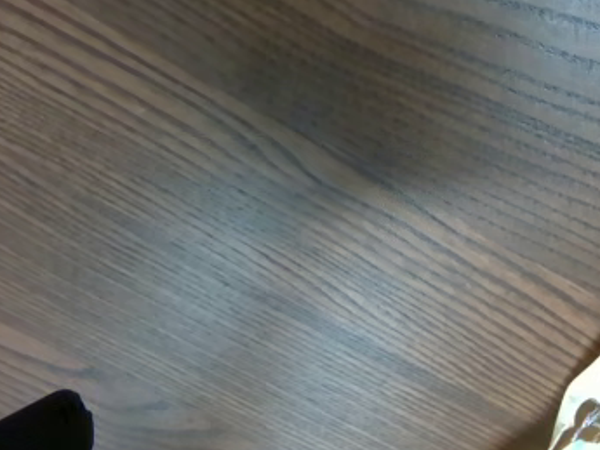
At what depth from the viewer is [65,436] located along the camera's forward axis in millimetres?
89

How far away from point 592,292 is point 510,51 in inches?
4.22

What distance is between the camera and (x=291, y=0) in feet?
0.652

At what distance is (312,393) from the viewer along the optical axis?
0.907 ft

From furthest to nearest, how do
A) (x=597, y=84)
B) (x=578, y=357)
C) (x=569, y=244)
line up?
(x=578, y=357), (x=569, y=244), (x=597, y=84)

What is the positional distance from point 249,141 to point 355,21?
6.2cm

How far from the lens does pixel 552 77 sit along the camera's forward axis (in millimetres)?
190

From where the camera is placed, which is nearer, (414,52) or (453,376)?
(414,52)

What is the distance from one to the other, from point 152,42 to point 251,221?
78mm

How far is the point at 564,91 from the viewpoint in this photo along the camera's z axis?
191 mm

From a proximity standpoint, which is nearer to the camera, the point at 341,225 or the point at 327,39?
the point at 327,39

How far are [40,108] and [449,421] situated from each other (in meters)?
0.226

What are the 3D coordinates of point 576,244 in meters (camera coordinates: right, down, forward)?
(0.111, 0.008, 0.215)

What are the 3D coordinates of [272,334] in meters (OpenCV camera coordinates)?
(-0.012, 0.050, 0.265)

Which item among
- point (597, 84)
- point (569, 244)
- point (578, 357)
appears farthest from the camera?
point (578, 357)

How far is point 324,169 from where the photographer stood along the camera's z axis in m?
0.224

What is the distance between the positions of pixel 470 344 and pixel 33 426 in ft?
0.645

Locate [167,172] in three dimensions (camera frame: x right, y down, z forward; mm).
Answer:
(-52, -21, 239)

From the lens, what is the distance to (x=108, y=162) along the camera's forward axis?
242 millimetres

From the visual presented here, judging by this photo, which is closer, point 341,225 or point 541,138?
point 541,138

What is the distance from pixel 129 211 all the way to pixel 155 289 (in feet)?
0.128

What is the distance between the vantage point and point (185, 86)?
0.221 m

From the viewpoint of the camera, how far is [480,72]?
0.194m
